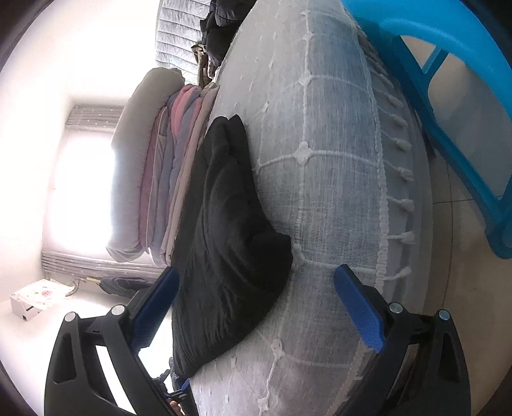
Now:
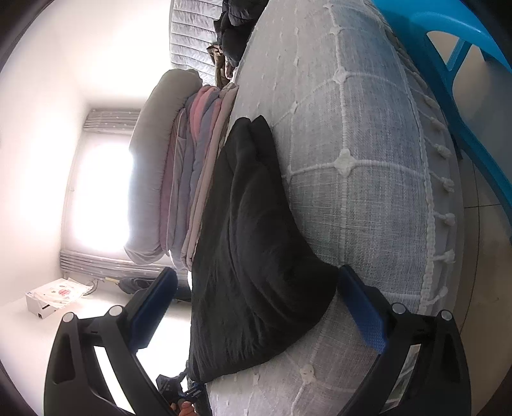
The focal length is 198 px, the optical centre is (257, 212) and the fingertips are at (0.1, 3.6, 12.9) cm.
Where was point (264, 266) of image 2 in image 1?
[229, 235]
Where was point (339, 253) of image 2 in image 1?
[295, 231]
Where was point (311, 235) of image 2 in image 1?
[275, 218]
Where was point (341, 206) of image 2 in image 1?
[299, 190]
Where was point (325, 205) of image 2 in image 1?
[286, 190]
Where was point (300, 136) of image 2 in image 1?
[268, 133]
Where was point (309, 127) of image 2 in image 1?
[276, 124]
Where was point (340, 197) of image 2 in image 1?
[298, 183]
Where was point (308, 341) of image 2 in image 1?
[275, 315]
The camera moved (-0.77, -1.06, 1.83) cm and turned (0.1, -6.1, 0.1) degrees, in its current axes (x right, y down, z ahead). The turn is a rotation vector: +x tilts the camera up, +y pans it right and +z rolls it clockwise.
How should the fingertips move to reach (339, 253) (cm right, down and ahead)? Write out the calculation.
Match in image 1: (295, 231)
Lens distortion: too large to triangulate
Depth ~ 11.2 cm
Right of the camera ~ 5.1 cm
Down from the camera ~ 2.5 cm
Offset = (right, down, depth) - fingertips = (5.1, 2.5, 11.2) - (0.1, 3.6, 12.9) = (5.0, -1.1, -1.7) cm
Is that point where the fingertips would close? maybe
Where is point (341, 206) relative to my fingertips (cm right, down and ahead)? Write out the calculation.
Match in image 1: (299, 190)
Lens distortion: too large to triangulate
Depth ~ 11.5 cm
Right of the camera ~ 5.2 cm
Down from the camera ~ -0.4 cm
Offset = (right, down, depth) - fingertips = (5.2, -0.4, 11.5) - (0.1, 3.6, 12.9) = (5.1, -4.0, -1.4) cm
Is that point where the fingertips would close? no
